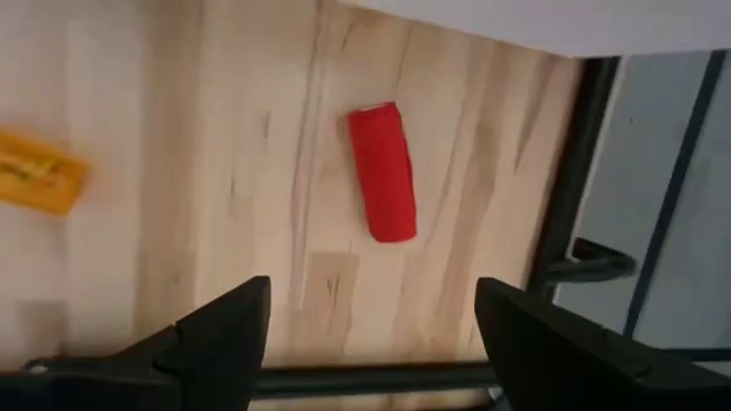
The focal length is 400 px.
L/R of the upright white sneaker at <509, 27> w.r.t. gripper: not visible
the red cylinder approach depth from the jaw tips (centimetres): 20
